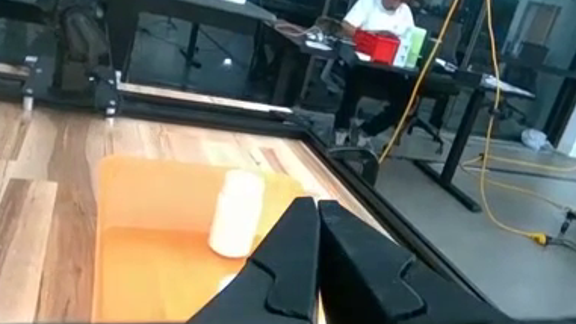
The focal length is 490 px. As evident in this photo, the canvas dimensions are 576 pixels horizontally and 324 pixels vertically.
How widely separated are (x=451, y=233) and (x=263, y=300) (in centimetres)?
291.3

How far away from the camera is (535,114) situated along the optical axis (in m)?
4.560

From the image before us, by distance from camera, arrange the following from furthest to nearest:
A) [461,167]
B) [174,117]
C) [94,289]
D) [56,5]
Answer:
[461,167]
[174,117]
[56,5]
[94,289]

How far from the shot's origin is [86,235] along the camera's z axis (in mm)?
426

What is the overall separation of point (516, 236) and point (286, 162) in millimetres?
2720

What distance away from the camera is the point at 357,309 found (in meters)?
0.074

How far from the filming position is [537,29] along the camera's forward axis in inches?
166.61

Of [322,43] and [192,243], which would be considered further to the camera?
[322,43]

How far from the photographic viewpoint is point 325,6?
3.525 metres

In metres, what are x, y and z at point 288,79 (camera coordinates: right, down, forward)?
(-0.001, -0.444, 2.619)

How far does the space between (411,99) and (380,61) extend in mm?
505

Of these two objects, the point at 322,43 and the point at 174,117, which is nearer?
the point at 174,117

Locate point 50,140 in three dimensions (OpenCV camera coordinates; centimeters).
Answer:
(-28.4, -2.6, 57.9)

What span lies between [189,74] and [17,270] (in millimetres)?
3042

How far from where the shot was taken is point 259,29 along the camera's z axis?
4.425ft

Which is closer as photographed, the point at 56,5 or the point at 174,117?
the point at 56,5

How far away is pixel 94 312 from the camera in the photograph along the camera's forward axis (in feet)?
1.134

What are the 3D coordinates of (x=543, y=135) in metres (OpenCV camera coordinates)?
(2.380, -0.251, 4.604)

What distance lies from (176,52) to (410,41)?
154.2cm

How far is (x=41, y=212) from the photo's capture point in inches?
17.23

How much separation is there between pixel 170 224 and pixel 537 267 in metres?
2.717

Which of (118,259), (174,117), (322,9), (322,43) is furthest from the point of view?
(322,9)

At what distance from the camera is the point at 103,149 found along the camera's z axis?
0.595 meters
